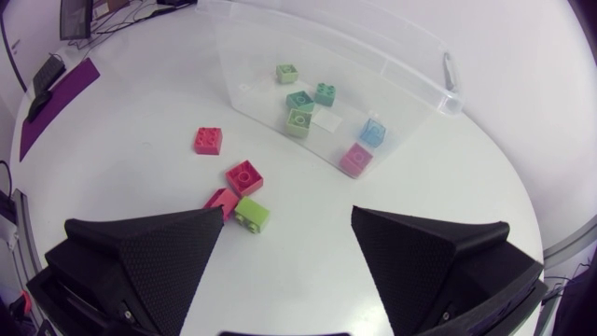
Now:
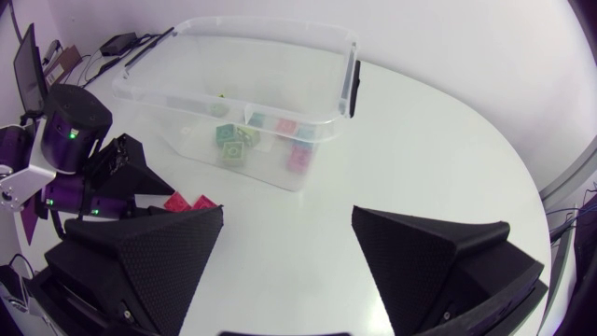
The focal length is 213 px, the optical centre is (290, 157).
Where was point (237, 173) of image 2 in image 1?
[297, 144]
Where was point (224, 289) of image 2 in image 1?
[253, 269]
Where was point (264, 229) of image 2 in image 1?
[317, 210]
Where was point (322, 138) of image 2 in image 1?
[445, 115]
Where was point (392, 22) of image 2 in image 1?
[458, 54]
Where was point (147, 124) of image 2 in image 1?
[200, 71]
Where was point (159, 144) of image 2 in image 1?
[210, 92]
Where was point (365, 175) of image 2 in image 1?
[418, 183]
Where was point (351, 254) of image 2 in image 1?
hidden
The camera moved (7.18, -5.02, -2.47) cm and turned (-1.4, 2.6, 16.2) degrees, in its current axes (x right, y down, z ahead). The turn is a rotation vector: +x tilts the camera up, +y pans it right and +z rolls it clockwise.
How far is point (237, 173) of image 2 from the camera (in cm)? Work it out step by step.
In image 1: (297, 144)
Lens distortion: small
Without the rotation = (297, 144) rotated by (1.4, -2.6, -16.2) degrees = (283, 139)
Shift in x = 283 - 237 = 46 px
Pixels from centre = 283 - 290 = -7 px
Depth = (focal length × move right - pixels from centre × move ahead) / shift = (213 × 7.18 - (-7) × (-2.47)) / 46 = (1529.34 - 17.29) / 46 = 1512.05 / 46 = 32.9 cm
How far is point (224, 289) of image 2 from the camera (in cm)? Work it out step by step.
In image 1: (253, 269)
Lens distortion: too large to triangulate
Depth by eye ≈ 22.6 cm
